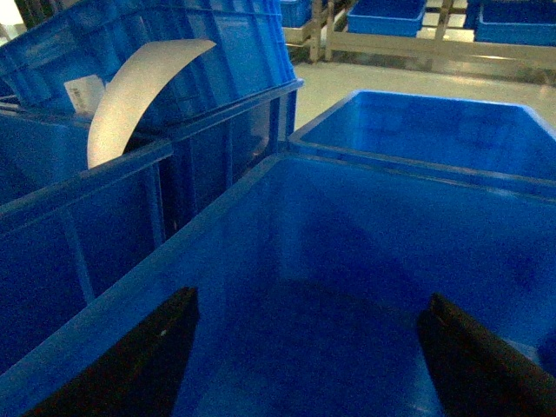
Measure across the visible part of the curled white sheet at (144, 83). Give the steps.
True span ≈ 16.4 cm
Opposite edges: (87, 151), (182, 39)
Span in the image = √((182 - 87)² + (151 - 39)²) = 147 px
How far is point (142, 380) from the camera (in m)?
0.07
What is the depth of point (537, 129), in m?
0.52
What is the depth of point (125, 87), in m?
0.36
